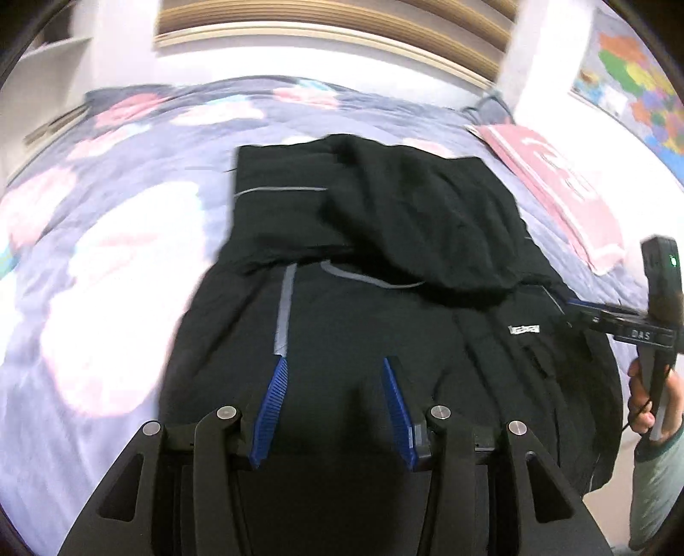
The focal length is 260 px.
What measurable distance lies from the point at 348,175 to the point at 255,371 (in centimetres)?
20.6

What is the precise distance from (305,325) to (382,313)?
0.218 feet

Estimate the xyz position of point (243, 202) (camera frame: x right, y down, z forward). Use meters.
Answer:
(-0.094, -0.090, 0.242)

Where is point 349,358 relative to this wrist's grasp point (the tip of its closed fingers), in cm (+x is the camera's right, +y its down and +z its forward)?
(0.9, 1.1, 5.2)

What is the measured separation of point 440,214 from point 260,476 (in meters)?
0.246

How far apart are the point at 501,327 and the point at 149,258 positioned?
14.38 inches

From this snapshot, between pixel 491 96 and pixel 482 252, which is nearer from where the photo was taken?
pixel 482 252

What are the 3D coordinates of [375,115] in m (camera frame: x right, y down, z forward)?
(0.119, -0.546, 0.679)

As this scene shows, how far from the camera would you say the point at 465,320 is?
9.09 inches

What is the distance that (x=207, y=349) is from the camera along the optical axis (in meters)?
0.161

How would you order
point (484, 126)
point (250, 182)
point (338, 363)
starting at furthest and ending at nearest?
point (484, 126), point (250, 182), point (338, 363)

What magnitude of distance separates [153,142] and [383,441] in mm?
621

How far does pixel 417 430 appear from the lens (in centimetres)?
6.8

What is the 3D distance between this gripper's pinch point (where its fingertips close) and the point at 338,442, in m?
0.056

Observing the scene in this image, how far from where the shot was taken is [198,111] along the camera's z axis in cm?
49.5

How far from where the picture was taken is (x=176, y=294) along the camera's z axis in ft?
0.654

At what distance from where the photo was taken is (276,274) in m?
0.220

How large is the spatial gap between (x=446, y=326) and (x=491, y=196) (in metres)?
0.166

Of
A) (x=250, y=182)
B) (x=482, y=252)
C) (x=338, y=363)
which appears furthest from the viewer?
(x=250, y=182)

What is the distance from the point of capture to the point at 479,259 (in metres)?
0.214

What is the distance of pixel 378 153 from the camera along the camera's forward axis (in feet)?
0.859

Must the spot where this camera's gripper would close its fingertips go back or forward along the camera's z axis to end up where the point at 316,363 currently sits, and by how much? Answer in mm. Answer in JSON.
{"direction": "forward", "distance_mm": 44}

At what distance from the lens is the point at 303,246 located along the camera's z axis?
23.2 centimetres

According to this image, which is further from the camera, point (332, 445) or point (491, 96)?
point (491, 96)

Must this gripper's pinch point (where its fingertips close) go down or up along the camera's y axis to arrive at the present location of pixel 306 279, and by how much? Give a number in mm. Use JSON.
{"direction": "up", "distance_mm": 46}

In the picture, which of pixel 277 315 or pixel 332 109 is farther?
pixel 332 109

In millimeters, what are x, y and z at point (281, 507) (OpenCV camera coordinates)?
(-31, 118, 108)
